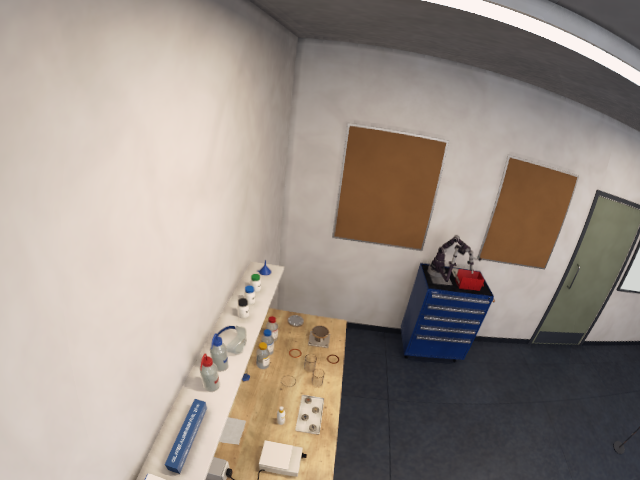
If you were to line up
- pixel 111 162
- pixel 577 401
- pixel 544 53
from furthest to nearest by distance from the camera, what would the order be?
pixel 577 401
pixel 544 53
pixel 111 162

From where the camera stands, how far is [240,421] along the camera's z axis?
5.090 feet

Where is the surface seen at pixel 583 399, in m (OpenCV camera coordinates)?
(3.053, 1.848, 2.651)

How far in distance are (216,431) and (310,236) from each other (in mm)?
2306

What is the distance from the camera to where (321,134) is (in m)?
2.766

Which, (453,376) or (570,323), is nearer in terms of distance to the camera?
(453,376)

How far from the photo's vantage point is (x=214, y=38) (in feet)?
3.374

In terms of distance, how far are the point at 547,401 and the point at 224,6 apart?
166.83 inches

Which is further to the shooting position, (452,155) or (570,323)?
(570,323)

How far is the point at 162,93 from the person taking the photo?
81.0cm

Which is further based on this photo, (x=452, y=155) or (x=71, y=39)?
(x=452, y=155)

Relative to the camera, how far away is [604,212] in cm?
268.6

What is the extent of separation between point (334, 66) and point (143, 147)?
7.109 ft

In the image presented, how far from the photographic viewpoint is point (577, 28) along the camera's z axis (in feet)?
1.983

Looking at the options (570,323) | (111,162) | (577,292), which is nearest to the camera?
(111,162)

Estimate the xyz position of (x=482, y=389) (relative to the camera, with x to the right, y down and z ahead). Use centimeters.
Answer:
(168.8, 155.3, 290.6)

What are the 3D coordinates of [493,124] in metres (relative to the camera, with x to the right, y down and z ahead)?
(1.535, -1.022, 2.525)

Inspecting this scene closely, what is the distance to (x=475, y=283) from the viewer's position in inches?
110.50

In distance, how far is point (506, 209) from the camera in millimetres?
2834

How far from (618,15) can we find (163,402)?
6.267 feet

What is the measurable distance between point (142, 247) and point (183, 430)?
67.8 cm

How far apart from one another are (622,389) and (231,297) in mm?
4788

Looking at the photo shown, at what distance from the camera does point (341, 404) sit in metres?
2.707
